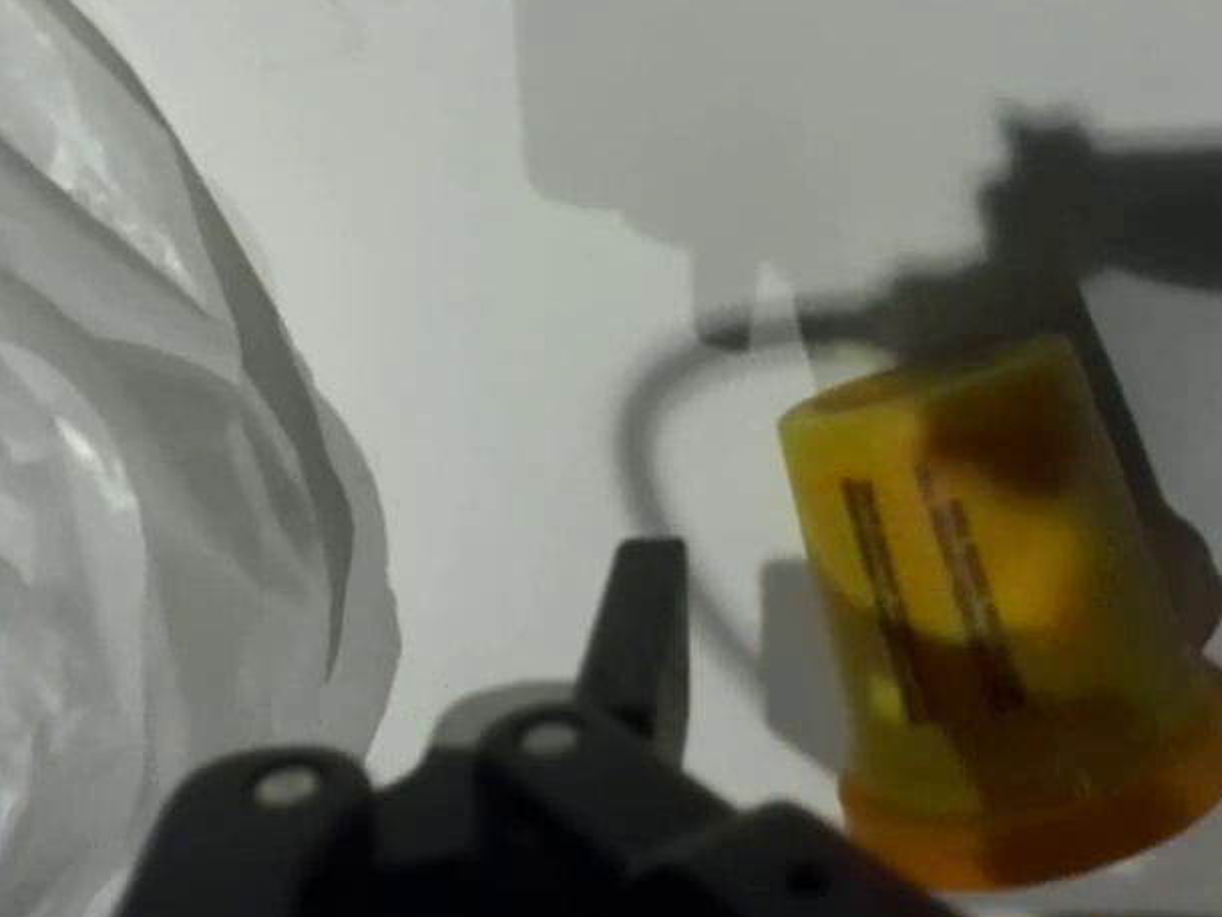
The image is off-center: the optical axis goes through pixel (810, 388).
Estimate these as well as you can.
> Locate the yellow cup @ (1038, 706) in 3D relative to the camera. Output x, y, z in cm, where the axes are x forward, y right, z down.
[16.5, 2.6, 3.5]
